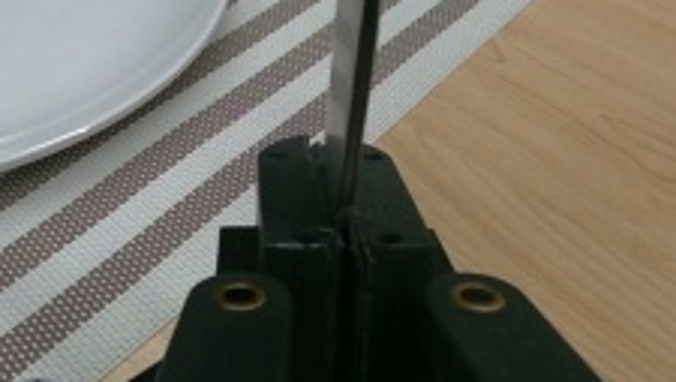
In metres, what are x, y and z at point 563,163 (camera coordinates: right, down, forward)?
(0.068, -0.009, 0.208)

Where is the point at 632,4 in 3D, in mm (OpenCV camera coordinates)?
(115, -74, 266)

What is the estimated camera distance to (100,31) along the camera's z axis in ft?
0.721

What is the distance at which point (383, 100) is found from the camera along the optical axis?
21.9 centimetres

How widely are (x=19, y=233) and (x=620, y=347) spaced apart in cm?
15.8

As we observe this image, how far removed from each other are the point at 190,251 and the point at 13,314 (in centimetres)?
4.7

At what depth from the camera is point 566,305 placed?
177 mm

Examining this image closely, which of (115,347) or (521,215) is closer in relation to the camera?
(115,347)

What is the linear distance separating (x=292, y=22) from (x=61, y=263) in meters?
0.124

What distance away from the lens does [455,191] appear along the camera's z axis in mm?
198

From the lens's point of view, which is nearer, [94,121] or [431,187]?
[94,121]

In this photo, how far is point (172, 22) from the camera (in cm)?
21.7

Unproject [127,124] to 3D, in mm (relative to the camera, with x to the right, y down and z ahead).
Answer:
(-67, -21, 201)

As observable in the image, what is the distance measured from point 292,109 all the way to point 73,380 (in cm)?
10.6

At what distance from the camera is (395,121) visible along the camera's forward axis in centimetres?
21.3

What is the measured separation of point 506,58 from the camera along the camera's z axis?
23.8cm

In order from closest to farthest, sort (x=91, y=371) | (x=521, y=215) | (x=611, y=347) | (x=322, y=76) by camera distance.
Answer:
(x=91, y=371) → (x=611, y=347) → (x=521, y=215) → (x=322, y=76)

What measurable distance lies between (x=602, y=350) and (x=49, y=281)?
14.0 centimetres

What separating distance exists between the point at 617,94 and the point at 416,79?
0.068 metres

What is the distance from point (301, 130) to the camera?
207mm

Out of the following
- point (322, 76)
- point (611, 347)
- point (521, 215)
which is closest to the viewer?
point (611, 347)

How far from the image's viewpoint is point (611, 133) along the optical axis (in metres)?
0.219

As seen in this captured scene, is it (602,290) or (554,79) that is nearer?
(602,290)
